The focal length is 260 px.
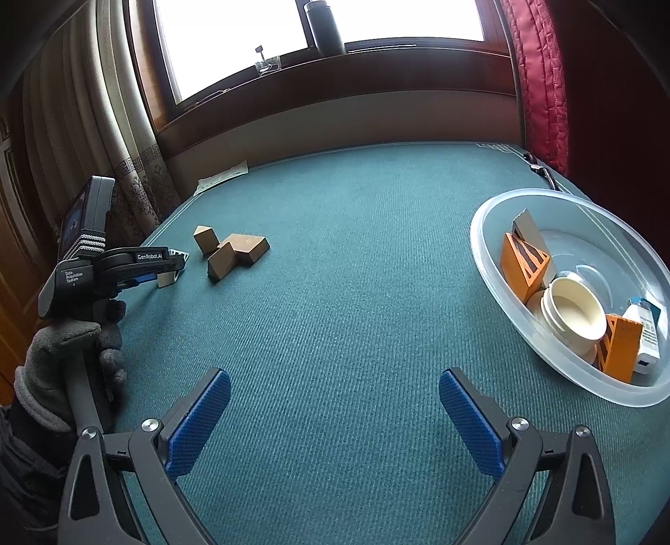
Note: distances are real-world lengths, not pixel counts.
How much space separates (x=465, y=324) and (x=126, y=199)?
947 mm

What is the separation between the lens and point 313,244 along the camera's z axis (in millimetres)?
254

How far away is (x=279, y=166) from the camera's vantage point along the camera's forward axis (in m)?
0.515

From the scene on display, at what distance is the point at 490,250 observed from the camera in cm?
17.6

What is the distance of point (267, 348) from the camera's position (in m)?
0.174

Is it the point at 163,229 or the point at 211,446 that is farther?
the point at 163,229

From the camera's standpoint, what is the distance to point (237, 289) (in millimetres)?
229

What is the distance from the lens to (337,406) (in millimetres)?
135

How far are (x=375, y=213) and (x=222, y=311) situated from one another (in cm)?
18.8

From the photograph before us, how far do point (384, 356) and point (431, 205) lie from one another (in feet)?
0.643

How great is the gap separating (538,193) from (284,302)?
0.272m

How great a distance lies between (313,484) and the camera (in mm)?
105

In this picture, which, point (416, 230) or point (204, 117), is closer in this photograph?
point (416, 230)

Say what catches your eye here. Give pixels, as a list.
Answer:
- clear bowl (494, 268)

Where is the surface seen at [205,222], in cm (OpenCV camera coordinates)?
(-21.9, -12.2, 38.1)

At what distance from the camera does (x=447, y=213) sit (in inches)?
9.78

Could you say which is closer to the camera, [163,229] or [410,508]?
[410,508]

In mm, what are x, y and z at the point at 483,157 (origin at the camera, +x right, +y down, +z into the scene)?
(265, -247, 360)
